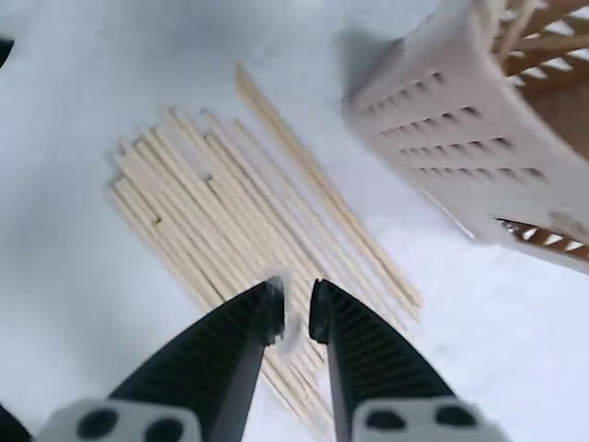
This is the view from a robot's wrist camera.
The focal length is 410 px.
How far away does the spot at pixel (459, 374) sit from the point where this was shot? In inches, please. 11.6
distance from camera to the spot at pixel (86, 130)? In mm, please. 244
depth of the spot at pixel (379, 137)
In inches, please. 9.6
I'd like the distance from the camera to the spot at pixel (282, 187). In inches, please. 10.3
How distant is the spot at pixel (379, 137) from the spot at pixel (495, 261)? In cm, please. 12.3
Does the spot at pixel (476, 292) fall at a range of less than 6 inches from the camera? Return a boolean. false
